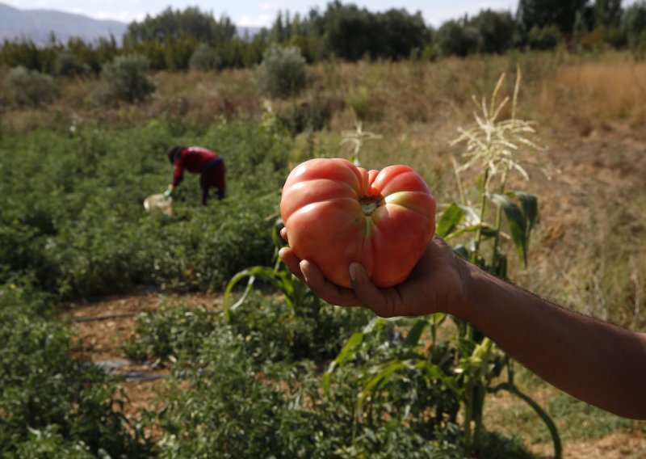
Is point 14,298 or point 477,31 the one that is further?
point 477,31

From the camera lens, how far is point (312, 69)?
1706 cm

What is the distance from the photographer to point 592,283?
4438mm

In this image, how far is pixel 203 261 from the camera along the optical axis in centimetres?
563

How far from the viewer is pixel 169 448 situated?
8.23 ft

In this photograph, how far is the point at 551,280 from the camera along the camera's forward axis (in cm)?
457

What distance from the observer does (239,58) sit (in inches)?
928

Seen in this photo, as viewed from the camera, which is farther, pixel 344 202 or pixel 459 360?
pixel 459 360

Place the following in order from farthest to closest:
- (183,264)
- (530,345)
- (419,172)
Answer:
1. (419,172)
2. (183,264)
3. (530,345)

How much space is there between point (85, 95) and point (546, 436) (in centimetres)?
1824

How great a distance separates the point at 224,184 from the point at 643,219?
486 cm

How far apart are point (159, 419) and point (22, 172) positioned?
7145 mm

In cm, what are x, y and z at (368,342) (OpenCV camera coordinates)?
(24, 59, 298)

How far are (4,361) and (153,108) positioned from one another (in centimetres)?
1325

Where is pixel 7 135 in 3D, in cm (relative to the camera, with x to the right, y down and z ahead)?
(-717, -214, 1289)

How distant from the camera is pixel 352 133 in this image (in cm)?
461

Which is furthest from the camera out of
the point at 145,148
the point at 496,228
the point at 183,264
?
the point at 145,148

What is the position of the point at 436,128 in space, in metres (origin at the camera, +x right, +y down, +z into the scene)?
(1.92, -1.70, 9.58)

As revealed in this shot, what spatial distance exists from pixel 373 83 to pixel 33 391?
11429 millimetres

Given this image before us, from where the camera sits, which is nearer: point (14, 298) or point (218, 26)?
point (14, 298)

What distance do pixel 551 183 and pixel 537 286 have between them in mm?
2527

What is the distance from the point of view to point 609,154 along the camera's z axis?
7172 mm

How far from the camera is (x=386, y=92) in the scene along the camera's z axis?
39.3 feet
